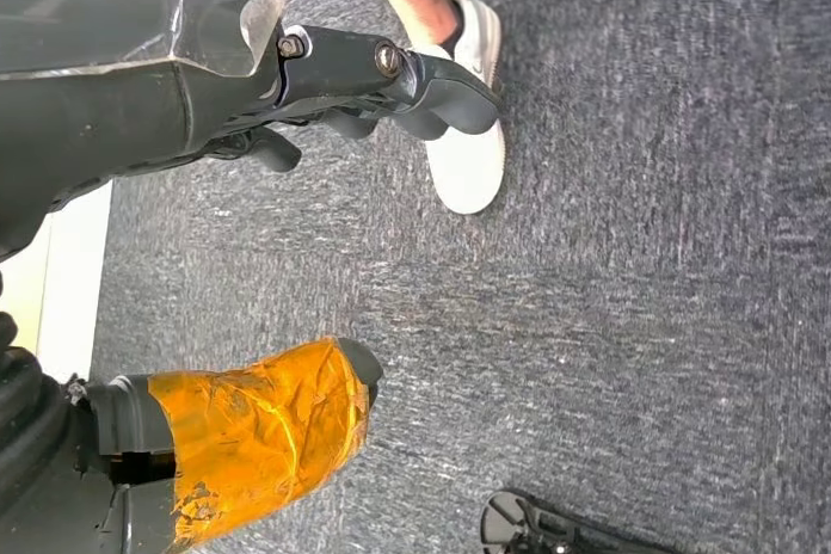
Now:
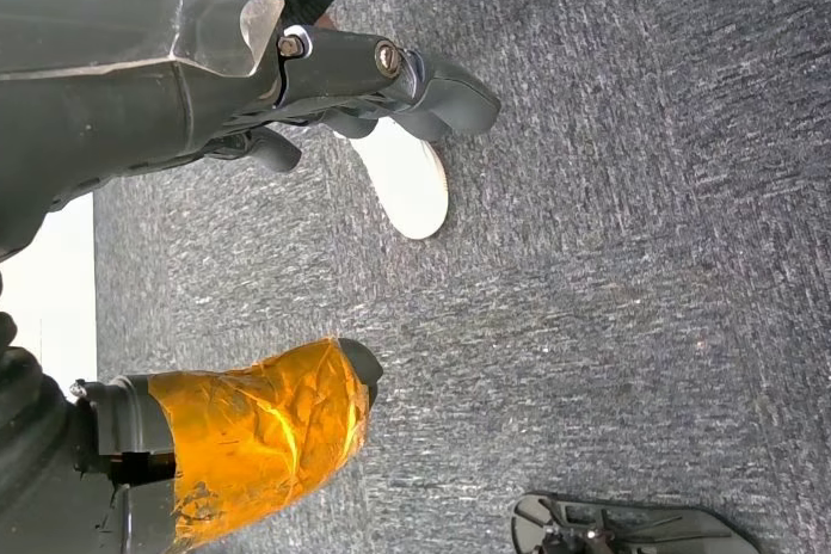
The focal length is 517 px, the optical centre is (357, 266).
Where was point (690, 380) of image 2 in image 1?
[702, 431]
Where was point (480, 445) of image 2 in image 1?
[471, 432]
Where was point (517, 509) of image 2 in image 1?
[492, 501]
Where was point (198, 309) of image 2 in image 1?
[216, 221]
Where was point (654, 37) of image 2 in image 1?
[785, 60]
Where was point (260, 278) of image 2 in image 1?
[285, 207]
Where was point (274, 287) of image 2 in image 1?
[297, 219]
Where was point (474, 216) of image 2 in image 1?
[524, 205]
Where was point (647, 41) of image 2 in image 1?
[775, 62]
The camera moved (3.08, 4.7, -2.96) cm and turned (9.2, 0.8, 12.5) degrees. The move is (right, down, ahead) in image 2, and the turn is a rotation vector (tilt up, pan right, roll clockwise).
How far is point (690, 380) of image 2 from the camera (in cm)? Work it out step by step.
Same point in image 1: (702, 431)
Lens distortion: small
With the camera's turn undone = (702, 431) rotated by (-9.2, -0.8, -12.5) degrees = (748, 441)
Shift in y = 441 − 380 = 61 px
Pixels from centre = 441 − 266 = 175 px
Depth = (focal length × move down − pixels from centre × move ahead) / shift = (517 × 4.7 − 175 × (-2.96)) / 61 = (2429.9 − (-518)) / 61 = 2947.9 / 61 = 48.3 cm
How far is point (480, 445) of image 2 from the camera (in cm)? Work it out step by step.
Same point in image 1: (471, 432)
Lens distortion: small
With the camera's turn undone = (471, 432) rotated by (-9.2, -0.8, -12.5) degrees = (515, 497)
Shift in y = 497 − 445 = 52 px
Pixels from centre = 497 − 266 = 231 px
Depth = (focal length × move down − pixels from centre × move ahead) / shift = (517 × 4.7 − 231 × (-2.96)) / 52 = (2429.9 − (-683.76)) / 52 = 3113.66 / 52 = 59.9 cm
